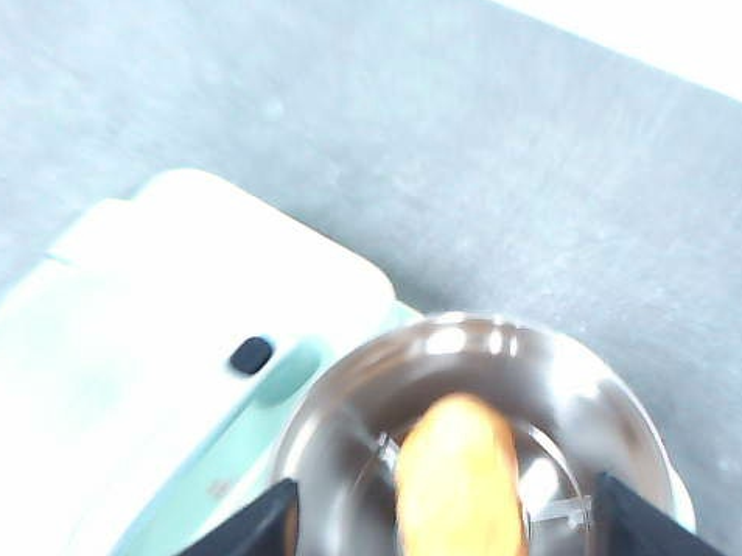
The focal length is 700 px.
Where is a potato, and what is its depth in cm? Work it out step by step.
Position in the image: (458, 511)
Opposite edges: (399, 524), (519, 510)
Apparent span = sqrt((519 - 399)^2 + (524 - 510)^2) = 121 px
Actual span: about 4.6 cm
Distance from the camera = focal length * actual span / apparent span = 700 * 4.6 / 121 = 26.6 cm
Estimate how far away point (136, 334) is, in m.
0.36
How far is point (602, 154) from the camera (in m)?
0.52
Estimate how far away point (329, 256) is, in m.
0.38
